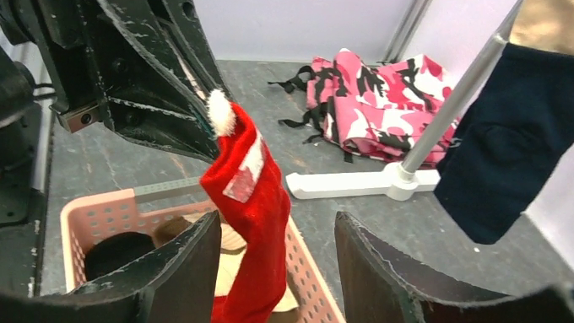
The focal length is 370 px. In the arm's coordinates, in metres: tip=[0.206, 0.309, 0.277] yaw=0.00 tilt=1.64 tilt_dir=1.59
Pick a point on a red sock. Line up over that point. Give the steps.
Red sock: at (240, 182)
Spot straight below the gripper: (277, 218)
Offset right in the image ≈ -0.019 m
Offset up in the image ≈ -0.001 m
Image right, in the arm's axes = (cos(yaw), sin(yaw)) = (cos(0.00), sin(0.00)) = (1.000, 0.000)
Image up, in the arm's axes = (-sin(yaw), cos(yaw)) = (0.000, 1.000)
Move = offset right * image right + offset up * image up = -0.019 * (1.000, 0.000) + (-0.001) * (0.000, 1.000) = (-0.019, -0.001) m
Goal = tip + move = (0.206, 0.309) + (-0.019, -0.001) = (0.187, 0.308) m
Distance to move = sqrt((-0.019)^2 + (-0.001)^2) = 0.019 m
Already lined up (within 0.02 m)? 0.019 < 0.02, so yes
